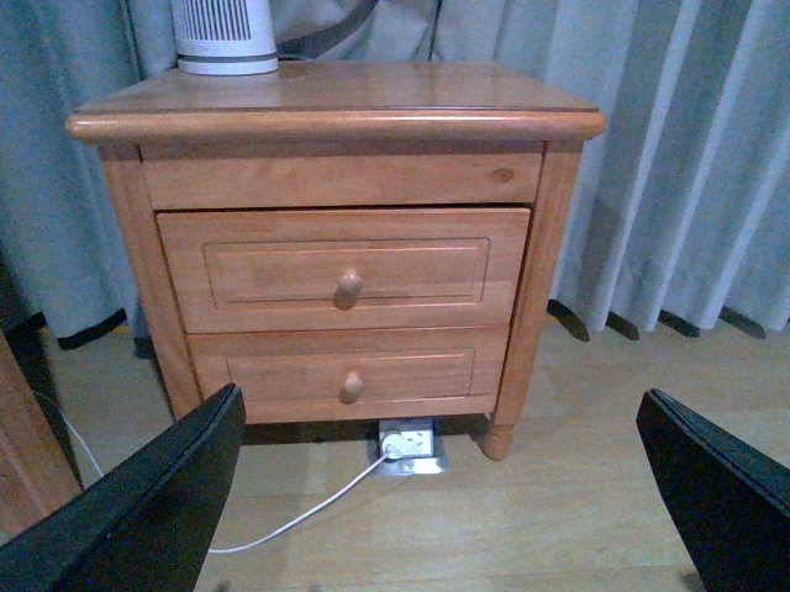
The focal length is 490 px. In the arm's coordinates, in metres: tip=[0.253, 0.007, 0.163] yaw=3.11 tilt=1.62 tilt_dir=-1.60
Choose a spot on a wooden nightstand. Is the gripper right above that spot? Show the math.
Wooden nightstand: pixel (340, 123)
Spot straight below the gripper: below the picture
Error right in the picture ≈ -0.053 m
Error up in the picture ≈ 0.352 m
Picture right, in the arm's axes = (cos(yaw), sin(yaw)) = (cos(3.11), sin(3.11)) = (-1.000, 0.032)
Picture up, in the arm's axes = (-sin(yaw), cos(yaw)) = (-0.032, -1.000)
Move = error right × picture right + error up × picture up = -0.053 × (-1.000, 0.032) + 0.352 × (-0.032, -1.000) = (0.042, -0.354) m
Goal = tip + move = (0.253, 0.007) + (0.042, -0.354) = (0.295, -0.347) m
Distance to move = √(0.042² + (-0.354)²) = 0.356 m
Lined up (within 0.02 m)? 0.356 ≥ 0.02, so no
